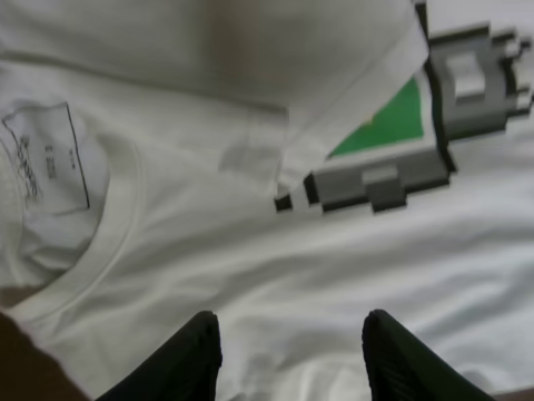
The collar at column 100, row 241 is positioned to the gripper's left.
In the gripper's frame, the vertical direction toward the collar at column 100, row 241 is down.
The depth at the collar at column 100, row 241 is 7.8 in.
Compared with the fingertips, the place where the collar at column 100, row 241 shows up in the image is higher.
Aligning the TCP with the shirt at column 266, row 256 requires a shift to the left.
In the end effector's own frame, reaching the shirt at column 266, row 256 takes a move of 0.5 in left, 1.7 in down and 3.8 in forward.
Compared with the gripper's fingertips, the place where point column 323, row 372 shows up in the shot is lower.
